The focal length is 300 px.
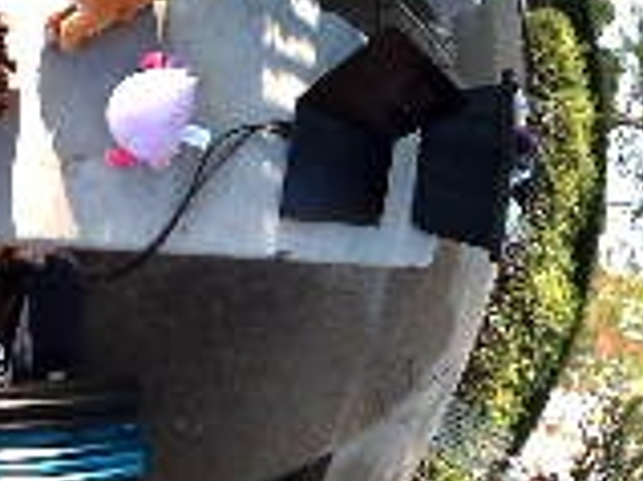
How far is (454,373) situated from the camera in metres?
3.471

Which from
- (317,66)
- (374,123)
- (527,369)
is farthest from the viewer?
(527,369)

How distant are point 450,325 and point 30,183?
3.239 meters

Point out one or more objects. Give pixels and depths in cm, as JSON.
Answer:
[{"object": "orange toy", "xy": [107, 2], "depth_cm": 25.8}, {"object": "desk", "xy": [256, 54], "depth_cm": 50.6}]

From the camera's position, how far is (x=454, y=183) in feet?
2.774

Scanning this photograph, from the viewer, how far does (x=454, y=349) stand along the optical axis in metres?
3.203

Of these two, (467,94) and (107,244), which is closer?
(107,244)

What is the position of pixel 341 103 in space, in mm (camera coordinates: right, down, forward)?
(49, -282, 603)

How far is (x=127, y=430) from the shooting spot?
27.0 centimetres

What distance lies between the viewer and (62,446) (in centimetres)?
20.8

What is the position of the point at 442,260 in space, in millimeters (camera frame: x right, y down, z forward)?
(999, 158, 2453)

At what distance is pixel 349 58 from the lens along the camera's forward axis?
47.8 cm

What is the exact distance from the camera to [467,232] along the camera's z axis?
81.3 cm

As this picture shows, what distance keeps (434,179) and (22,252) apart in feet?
3.453

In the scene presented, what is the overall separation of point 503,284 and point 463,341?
0.973 m

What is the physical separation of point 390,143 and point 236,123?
0.459 metres

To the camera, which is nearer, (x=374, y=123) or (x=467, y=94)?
(x=374, y=123)

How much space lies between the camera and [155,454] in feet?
3.235
